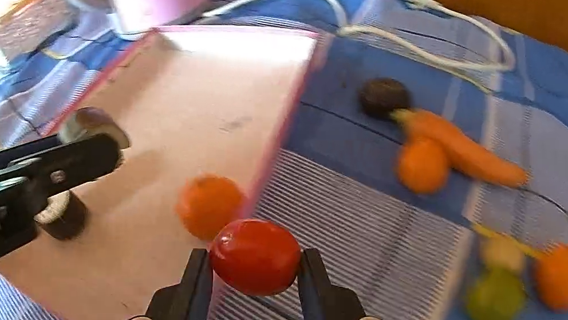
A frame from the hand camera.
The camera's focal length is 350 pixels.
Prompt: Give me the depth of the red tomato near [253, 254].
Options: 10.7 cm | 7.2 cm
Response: 10.7 cm

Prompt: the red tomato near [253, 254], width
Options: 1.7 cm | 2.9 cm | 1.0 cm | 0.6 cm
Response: 2.9 cm

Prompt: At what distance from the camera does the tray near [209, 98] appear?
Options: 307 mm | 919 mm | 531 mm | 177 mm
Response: 307 mm

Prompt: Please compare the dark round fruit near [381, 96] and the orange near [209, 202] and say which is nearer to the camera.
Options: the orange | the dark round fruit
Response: the orange

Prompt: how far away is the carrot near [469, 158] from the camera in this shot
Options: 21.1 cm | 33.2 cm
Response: 21.1 cm

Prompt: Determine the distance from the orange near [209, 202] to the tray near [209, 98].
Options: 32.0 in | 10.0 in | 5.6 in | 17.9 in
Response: 5.6 in

